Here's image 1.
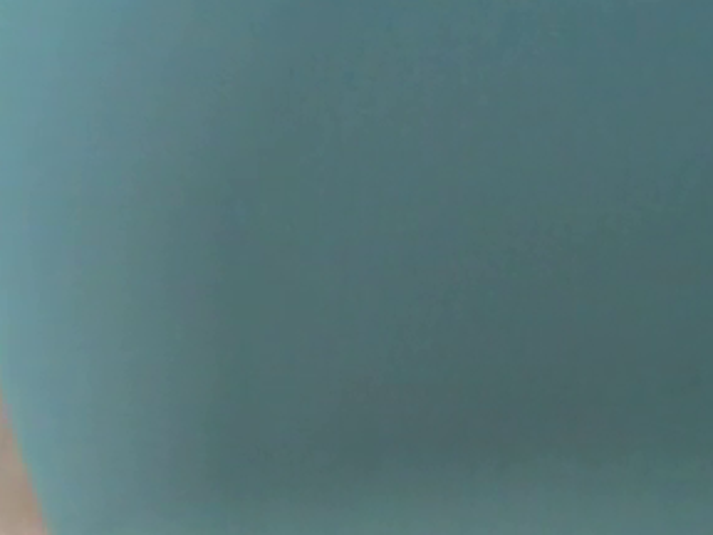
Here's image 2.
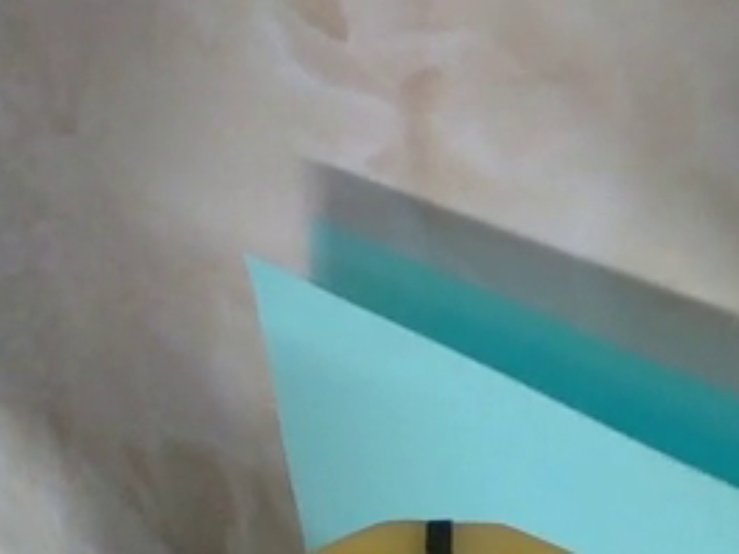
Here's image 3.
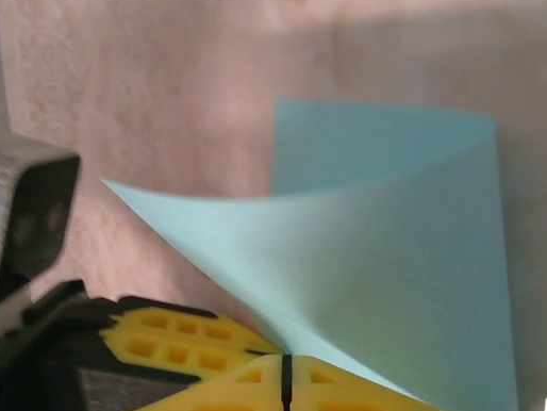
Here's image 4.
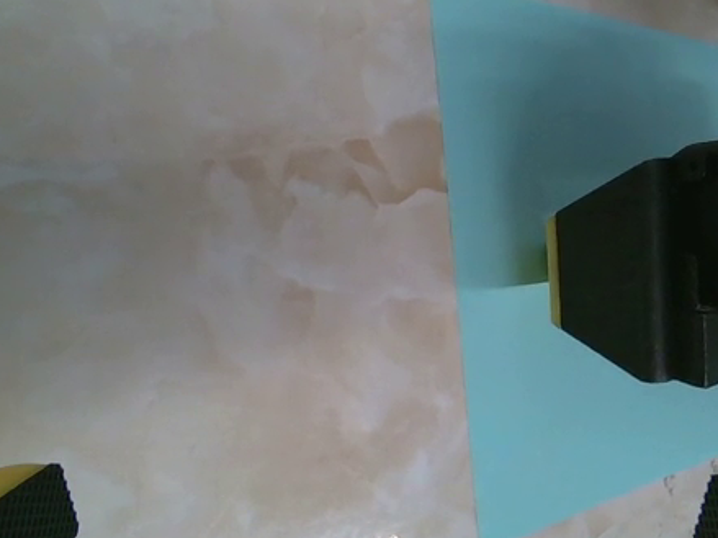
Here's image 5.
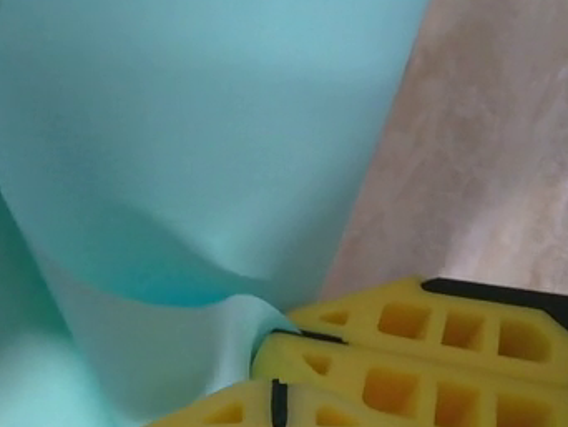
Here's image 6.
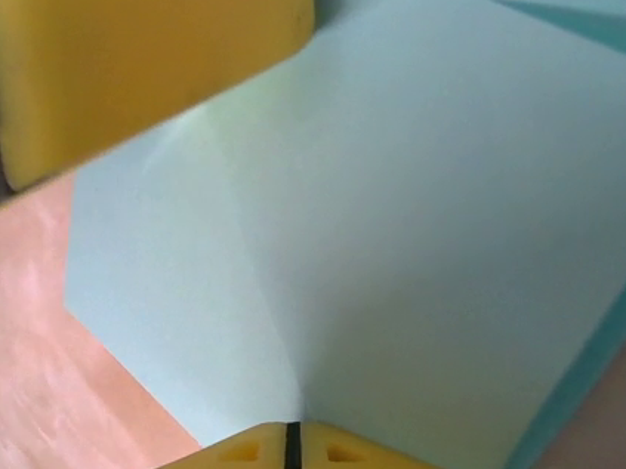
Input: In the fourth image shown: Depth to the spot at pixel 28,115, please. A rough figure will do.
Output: Approx. 15 centimeters
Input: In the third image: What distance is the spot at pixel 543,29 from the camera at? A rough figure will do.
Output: Approx. 8 centimeters
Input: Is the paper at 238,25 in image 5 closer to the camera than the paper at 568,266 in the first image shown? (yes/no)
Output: No
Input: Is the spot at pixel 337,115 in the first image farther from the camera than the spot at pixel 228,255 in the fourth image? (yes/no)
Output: No
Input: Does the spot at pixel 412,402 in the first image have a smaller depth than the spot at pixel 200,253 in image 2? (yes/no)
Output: Yes
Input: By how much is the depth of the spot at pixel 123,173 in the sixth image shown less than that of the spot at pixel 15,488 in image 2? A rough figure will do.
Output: 18 centimeters
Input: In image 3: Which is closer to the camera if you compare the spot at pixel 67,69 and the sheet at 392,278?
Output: The sheet at 392,278
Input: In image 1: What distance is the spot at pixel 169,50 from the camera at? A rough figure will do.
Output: Approx. 9 centimeters
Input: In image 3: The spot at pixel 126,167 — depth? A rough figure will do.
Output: Approx. 26 centimeters
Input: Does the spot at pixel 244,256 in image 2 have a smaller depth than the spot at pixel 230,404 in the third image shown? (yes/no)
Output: No
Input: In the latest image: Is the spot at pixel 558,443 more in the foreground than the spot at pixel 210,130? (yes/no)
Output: Yes
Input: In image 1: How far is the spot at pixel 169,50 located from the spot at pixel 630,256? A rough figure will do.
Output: Approx. 4 centimeters
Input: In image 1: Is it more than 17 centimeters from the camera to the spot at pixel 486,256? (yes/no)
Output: No
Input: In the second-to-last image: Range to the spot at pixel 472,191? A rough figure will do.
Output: Approx. 22 centimeters
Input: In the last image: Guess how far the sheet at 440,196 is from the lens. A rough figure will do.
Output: Approx. 7 centimeters
